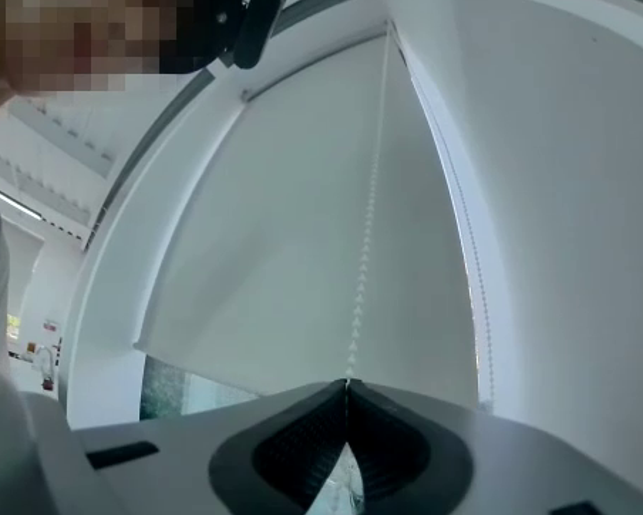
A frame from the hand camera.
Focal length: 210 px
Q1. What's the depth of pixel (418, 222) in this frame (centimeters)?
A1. approximately 23.6 centimeters

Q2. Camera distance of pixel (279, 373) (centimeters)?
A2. approximately 23.9 centimeters

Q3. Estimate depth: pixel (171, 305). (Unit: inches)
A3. approximately 17.6 inches

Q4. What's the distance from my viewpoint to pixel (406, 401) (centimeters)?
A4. approximately 7.2 centimeters

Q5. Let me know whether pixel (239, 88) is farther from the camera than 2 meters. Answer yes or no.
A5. no

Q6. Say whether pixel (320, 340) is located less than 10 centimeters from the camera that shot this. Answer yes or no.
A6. no

